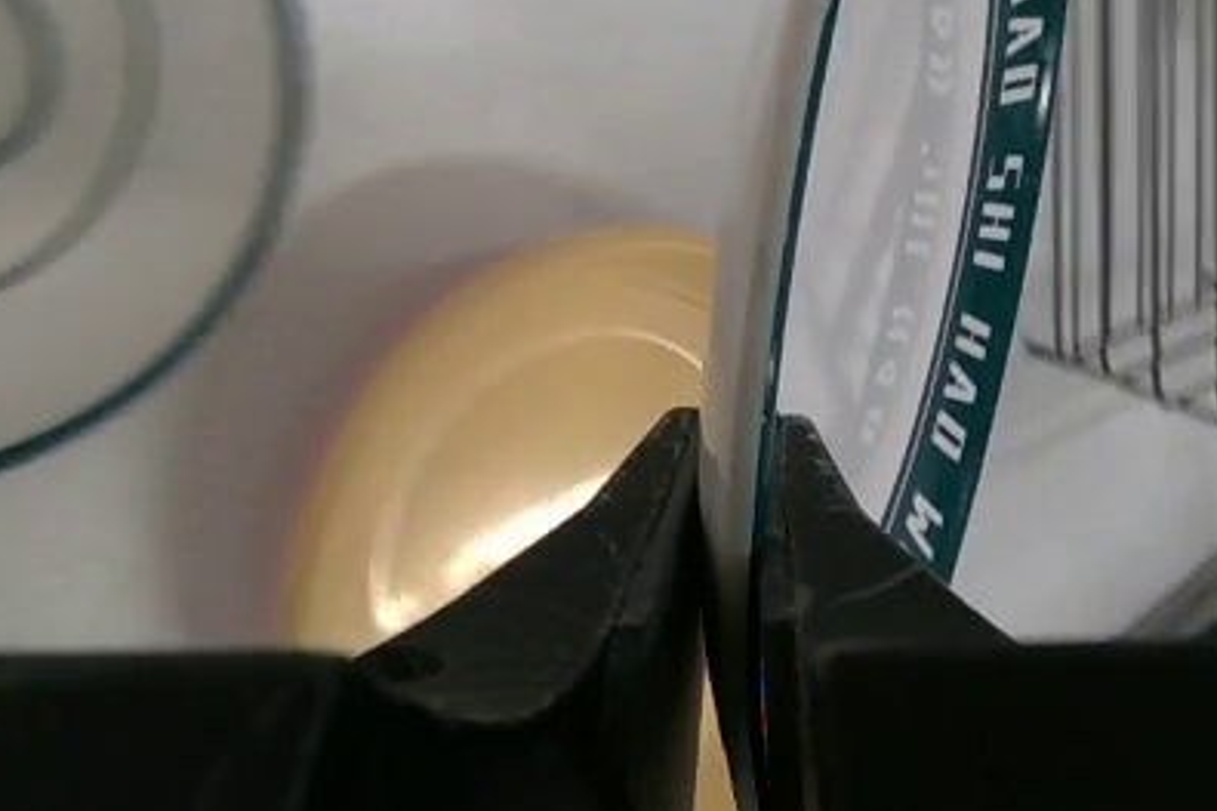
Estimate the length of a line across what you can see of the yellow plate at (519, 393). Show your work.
Physical size: about 14.8 cm
Edge pixels: (290, 589), (707, 242)
Size in the image = sqrt((707 - 290)^2 + (589 - 242)^2) = 542 px
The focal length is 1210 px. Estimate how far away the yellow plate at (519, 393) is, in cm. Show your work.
Distance = focal length * physical size / size in the image = 1210 * 14.8 / 542 = 33.0 cm
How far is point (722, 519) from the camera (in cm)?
11.3
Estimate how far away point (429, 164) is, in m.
0.336
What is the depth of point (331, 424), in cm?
32.4
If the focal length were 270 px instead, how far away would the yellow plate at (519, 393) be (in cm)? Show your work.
Distance = focal length * physical size / size in the image = 270 * 14.8 / 542 = 7.4 cm
